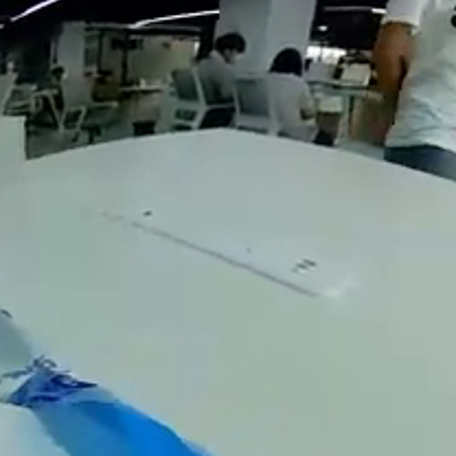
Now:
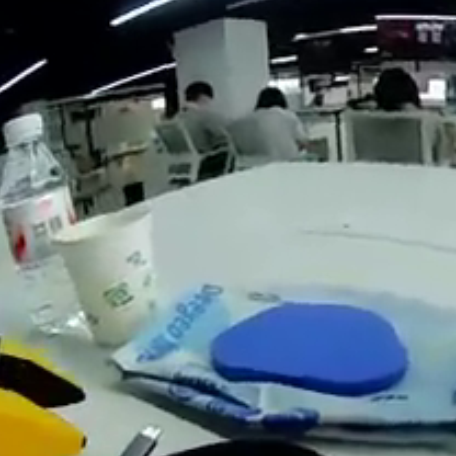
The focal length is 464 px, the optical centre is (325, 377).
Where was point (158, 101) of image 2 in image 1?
[196, 45]
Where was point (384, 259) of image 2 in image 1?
[129, 260]
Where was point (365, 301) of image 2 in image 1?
out of view
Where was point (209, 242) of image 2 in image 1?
[31, 213]
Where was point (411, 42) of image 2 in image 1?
hidden
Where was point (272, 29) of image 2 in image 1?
out of view
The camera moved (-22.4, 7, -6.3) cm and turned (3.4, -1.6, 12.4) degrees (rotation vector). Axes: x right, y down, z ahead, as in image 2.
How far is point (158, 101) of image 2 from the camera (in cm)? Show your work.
Match in image 1: (196, 45)
Lens distortion: too large to triangulate
Estimated depth ≈ 450.2 cm
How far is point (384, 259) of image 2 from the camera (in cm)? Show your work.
Match in image 1: (129, 260)
Lens distortion: too large to triangulate
Estimated depth ≈ 42.5 cm
